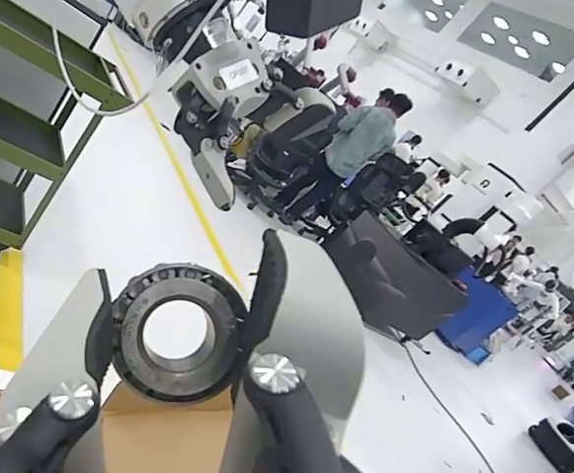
The picture puts pixel column 301, row 153 at a depth of 3.8 m.
Of the two, pixel column 517, row 121 and pixel column 430, row 241, the one nearest the camera is pixel column 430, row 241.
Of pixel column 479, row 462 and pixel column 517, row 435, the lower depth value goes to pixel column 479, row 462.
Looking through the camera, pixel column 533, row 316 is about 5.5 m away.
From the viewpoint of this photo, pixel column 553, row 417 is 4.7 m away.
From pixel column 430, row 241 to pixel column 533, row 316 it is 2.6 m.
The real-world distance between pixel column 301, row 153 and pixel column 479, row 462 is approximately 2.4 m.
